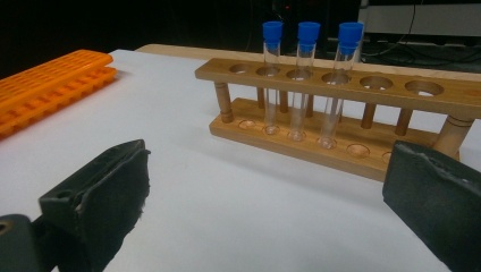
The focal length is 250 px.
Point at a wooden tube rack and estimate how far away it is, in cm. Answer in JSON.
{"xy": [411, 93], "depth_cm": 16.9}
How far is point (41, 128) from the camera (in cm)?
37.9
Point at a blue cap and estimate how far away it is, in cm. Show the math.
Location: (349, 28)
Opposite edges: (350, 23), (350, 53)
Size in the image = 53 - 23 = 30 px
Physical size ≈ 2.1 cm
Distance = focal length × physical size / size in the image = 250 × 2.1 / 30 = 17.5 cm
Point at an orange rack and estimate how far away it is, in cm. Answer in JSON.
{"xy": [41, 90], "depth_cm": 38.4}
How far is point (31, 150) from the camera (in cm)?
33.7
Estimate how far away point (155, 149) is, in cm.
29.9
